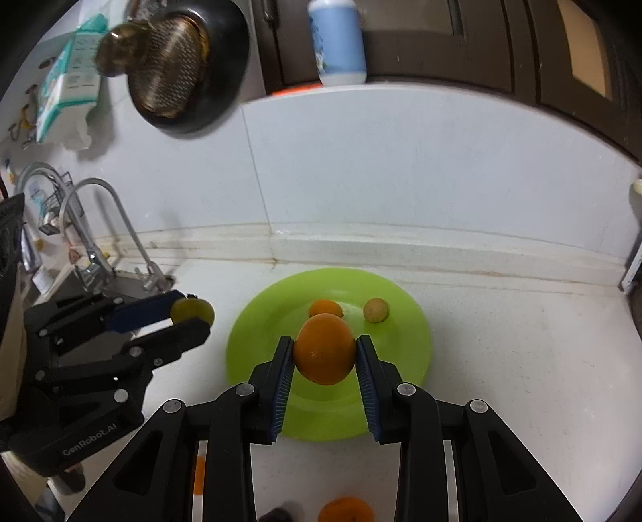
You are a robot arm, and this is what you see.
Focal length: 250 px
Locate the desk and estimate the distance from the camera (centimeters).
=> (521, 361), 20.4 centimetres
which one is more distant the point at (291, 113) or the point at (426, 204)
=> That would be the point at (426, 204).
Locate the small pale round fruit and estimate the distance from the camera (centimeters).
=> (376, 309), 26.2 centimetres
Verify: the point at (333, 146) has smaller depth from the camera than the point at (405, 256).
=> Yes
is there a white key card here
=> No
